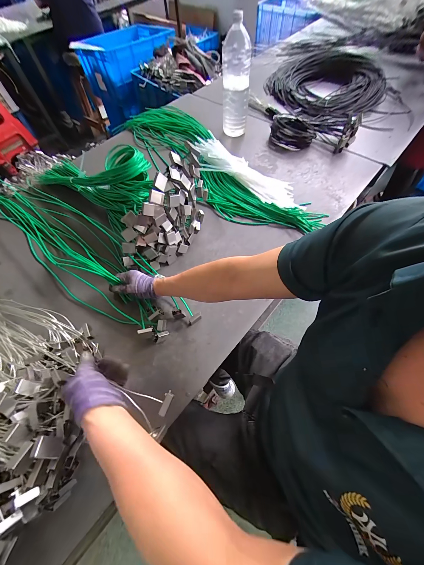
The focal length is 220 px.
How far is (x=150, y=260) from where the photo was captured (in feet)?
2.043

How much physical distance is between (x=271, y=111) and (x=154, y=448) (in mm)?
1229

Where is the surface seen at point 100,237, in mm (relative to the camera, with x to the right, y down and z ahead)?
(-339, -129, 689)

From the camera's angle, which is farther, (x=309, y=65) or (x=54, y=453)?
(x=309, y=65)

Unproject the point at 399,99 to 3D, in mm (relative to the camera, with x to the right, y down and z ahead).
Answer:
(797, -771, 1007)

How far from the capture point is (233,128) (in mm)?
940

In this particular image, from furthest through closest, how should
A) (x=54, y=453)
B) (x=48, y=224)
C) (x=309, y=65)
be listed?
(x=309, y=65)
(x=48, y=224)
(x=54, y=453)

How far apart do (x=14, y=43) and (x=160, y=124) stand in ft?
5.884

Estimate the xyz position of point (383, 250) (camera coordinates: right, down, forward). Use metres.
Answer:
(0.169, -0.030, 0.221)

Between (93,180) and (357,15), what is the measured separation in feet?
5.874

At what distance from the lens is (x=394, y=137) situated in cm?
90.4

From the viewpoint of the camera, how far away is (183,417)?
50.7 centimetres

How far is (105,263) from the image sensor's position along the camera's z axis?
0.675m

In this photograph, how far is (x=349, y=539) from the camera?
0.181 meters

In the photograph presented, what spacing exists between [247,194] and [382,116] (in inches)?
28.31

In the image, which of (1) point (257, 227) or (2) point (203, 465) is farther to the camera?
(1) point (257, 227)

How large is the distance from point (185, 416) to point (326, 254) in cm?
47.6

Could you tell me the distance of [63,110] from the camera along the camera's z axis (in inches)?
84.79

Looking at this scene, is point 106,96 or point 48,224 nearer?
point 48,224

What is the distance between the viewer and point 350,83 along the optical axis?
1.048 metres

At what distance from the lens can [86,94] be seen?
7.028 feet

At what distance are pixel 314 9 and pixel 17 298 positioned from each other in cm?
242.4

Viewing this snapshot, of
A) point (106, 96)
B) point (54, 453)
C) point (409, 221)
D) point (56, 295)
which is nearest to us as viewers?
point (409, 221)
